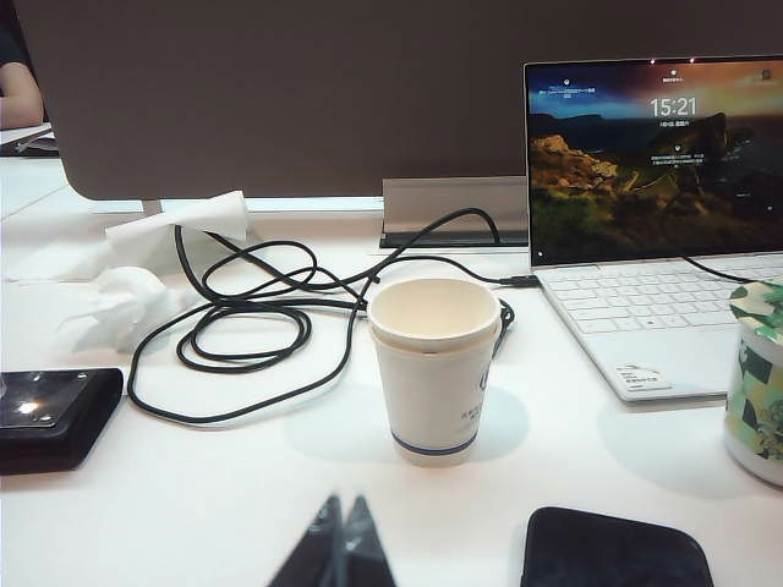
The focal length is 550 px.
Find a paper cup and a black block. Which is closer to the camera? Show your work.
Paper cup: at (434, 367), depth ≈ 28.2 cm
Black block: at (49, 416), depth ≈ 33.7 cm
Comparison: 28.2 < 33.7
Closer to the camera: paper cup
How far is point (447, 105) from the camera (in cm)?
67.4
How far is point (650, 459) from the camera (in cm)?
32.7
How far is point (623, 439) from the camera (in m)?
0.34
